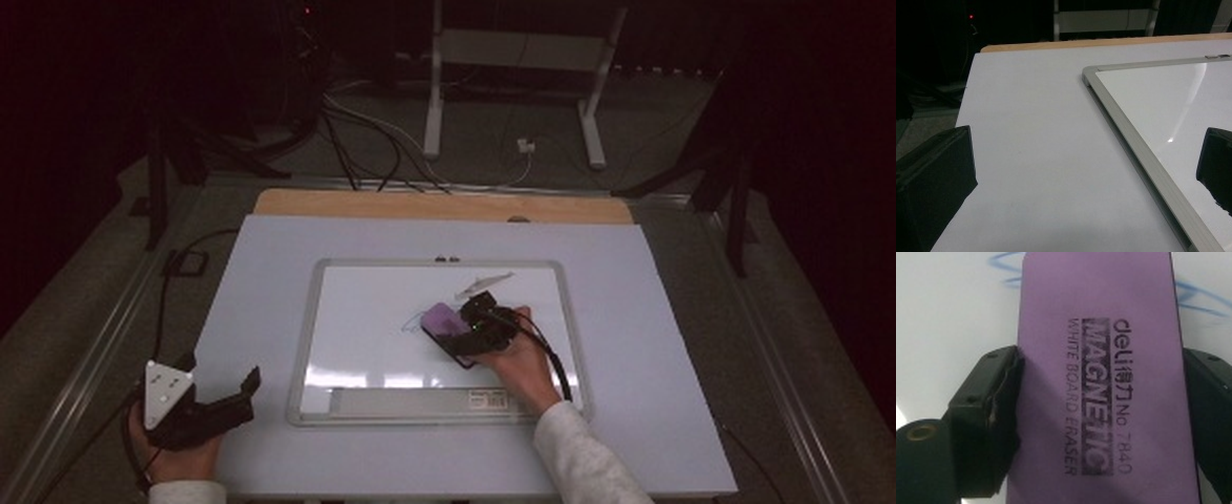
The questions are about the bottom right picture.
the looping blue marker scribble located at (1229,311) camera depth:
12.8 cm.
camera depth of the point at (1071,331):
8.9 cm.
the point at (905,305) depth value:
15.0 cm.
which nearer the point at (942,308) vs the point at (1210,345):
The point at (1210,345).
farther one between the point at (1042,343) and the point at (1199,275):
The point at (1199,275).
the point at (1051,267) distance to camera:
9.5 cm.
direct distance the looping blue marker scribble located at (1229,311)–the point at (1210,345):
1.7 cm.
